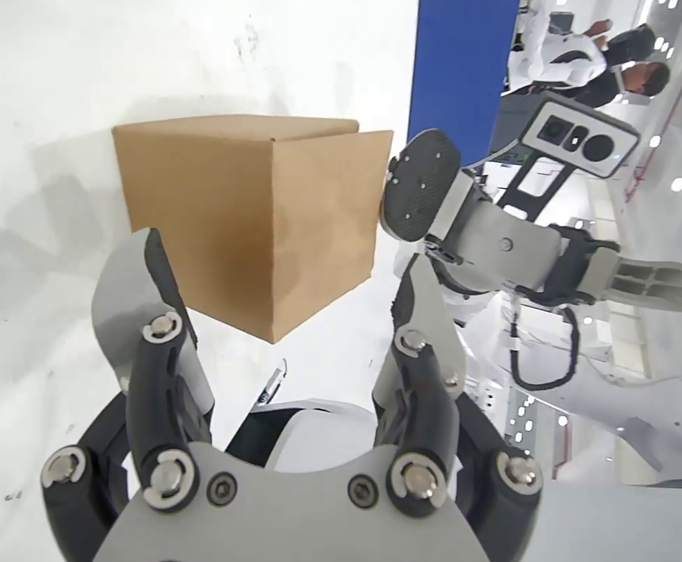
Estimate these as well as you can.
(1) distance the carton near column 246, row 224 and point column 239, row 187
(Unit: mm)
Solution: I'd say 13 millimeters.
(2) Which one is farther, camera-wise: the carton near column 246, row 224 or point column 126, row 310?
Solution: The carton near column 246, row 224, it's more distant.
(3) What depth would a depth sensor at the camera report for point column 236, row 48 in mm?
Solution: I'd say 174 millimeters.
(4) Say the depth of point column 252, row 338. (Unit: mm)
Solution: Roughly 282 millimeters.
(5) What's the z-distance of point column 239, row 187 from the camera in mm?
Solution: Depth: 109 millimeters.
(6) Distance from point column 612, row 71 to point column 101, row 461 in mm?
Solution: Around 2759 millimeters, point to point.
